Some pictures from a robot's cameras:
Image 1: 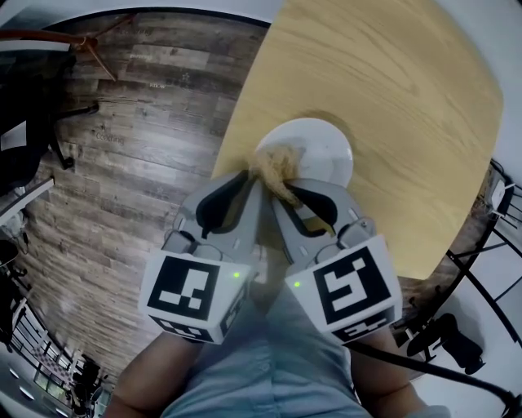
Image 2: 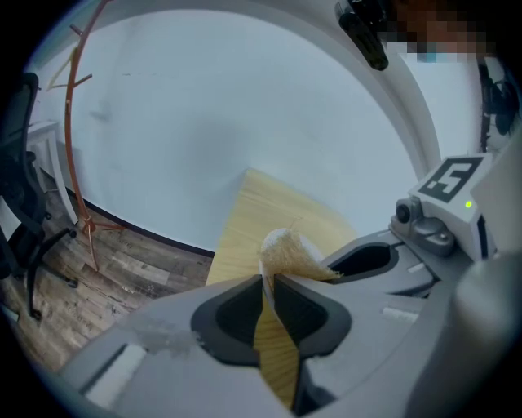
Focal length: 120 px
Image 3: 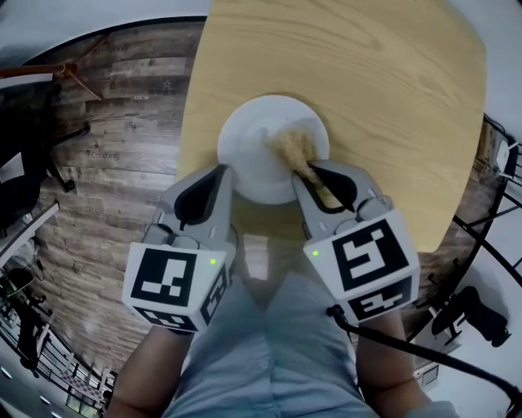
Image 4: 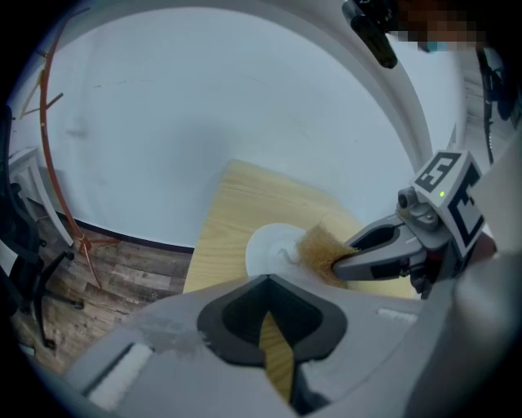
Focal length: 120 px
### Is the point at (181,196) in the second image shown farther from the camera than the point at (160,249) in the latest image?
no

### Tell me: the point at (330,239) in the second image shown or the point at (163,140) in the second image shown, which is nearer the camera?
the point at (330,239) in the second image shown

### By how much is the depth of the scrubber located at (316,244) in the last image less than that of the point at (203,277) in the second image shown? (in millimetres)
553mm

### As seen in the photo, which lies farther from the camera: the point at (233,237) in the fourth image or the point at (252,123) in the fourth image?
the point at (252,123) in the fourth image

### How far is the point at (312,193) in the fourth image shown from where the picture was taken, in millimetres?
approximately 484mm

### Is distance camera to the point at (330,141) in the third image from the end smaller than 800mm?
yes

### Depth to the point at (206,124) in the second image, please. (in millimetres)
approximately 378mm

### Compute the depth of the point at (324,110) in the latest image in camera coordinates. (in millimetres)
approximately 396mm

